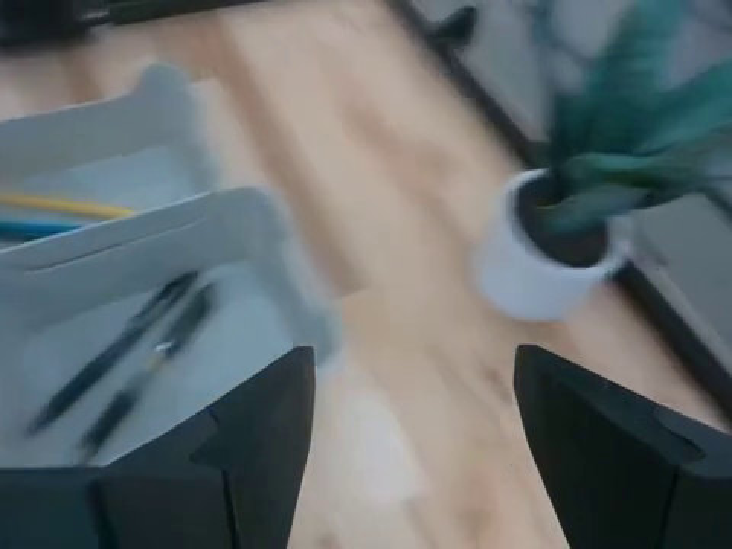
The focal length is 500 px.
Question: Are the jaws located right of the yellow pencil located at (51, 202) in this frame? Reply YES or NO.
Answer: YES

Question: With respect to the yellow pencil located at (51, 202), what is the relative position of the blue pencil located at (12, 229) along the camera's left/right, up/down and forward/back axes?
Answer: Left: 0.018 m / down: 0.023 m / back: 0.016 m

